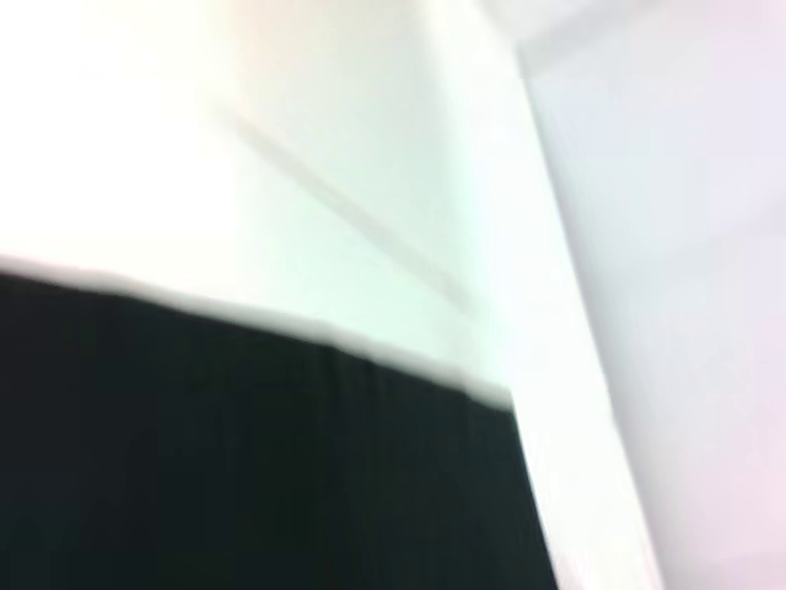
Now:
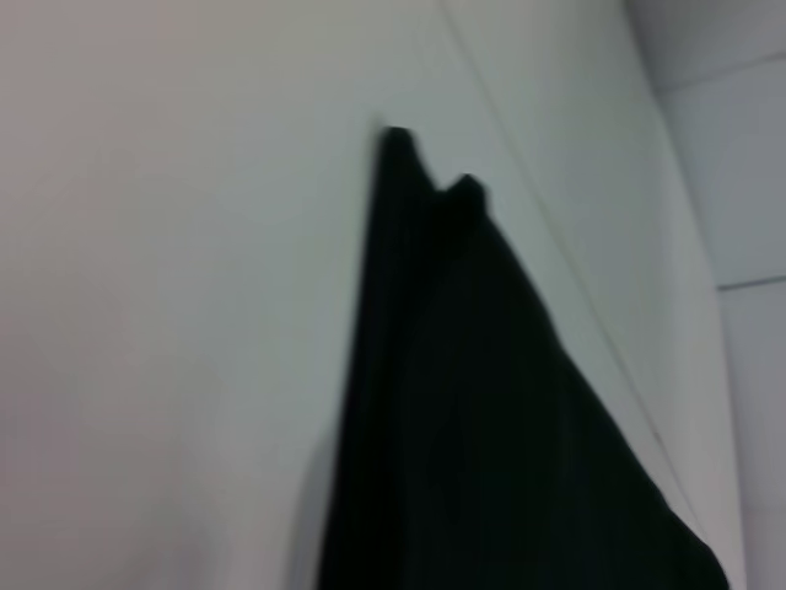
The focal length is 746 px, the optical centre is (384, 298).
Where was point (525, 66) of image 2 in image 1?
out of view
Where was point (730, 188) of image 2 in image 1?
out of view
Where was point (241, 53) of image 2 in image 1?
out of view
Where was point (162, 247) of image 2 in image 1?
out of view
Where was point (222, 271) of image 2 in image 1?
out of view
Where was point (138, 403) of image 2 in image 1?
out of view
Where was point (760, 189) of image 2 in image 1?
out of view
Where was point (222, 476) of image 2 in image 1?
out of view
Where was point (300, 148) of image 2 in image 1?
out of view
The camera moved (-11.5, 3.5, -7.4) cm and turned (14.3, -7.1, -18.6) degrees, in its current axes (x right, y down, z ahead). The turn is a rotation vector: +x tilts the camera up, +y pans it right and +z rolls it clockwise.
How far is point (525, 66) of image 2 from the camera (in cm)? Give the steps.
In image 1: out of view, so can't triangulate
Estimated depth ≈ 55.4 cm
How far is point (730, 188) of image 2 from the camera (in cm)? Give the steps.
In image 1: out of view, so can't triangulate
Estimated depth ≈ 110.1 cm
